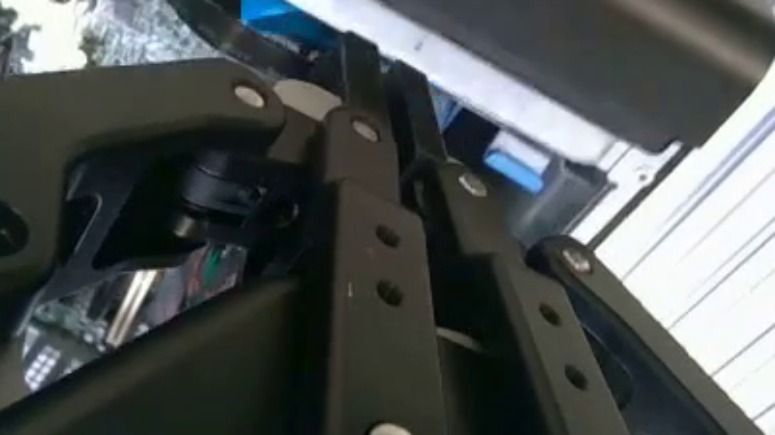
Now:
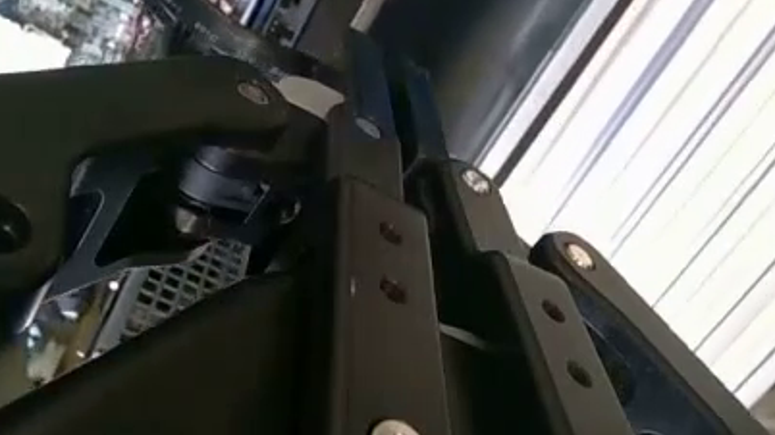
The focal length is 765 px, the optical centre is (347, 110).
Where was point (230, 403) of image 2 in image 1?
on the gripper
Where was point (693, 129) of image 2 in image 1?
[752, 235]
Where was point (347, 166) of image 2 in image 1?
on the gripper
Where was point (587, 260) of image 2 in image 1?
on the gripper
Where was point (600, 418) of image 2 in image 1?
on the gripper
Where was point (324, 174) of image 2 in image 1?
on the gripper
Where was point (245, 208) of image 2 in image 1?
on the gripper
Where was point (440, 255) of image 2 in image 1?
on the gripper
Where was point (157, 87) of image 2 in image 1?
on the gripper
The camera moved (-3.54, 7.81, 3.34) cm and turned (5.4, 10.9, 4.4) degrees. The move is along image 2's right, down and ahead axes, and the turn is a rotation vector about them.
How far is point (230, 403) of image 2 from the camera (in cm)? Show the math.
In image 1: it moves with the camera, so can't triangulate
Depth ≈ 7.0 cm
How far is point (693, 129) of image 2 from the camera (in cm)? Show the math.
In image 1: (752, 235)
Lens distortion: small
Without the rotation = (752, 235) rotated by (-5.4, -10.9, -4.4) degrees = (596, 273)
Shift in y = 273 − 129 = 144 px
Pixels from centre = 273 − 110 = 163 px
Depth = (focal length × move down − pixels from centre × move ahead) ÷ shift = (765 × 7.81 − 163 × 3.34) ÷ 144 = (5974.65 − 544.42) ÷ 144 = 5430.23 ÷ 144 = 37.7 cm
